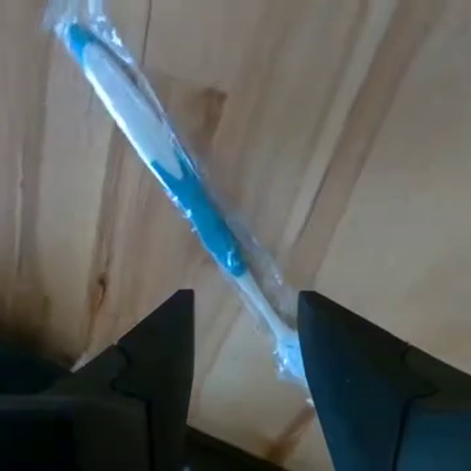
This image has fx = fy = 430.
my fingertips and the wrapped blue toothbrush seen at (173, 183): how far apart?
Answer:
8.0 centimetres.
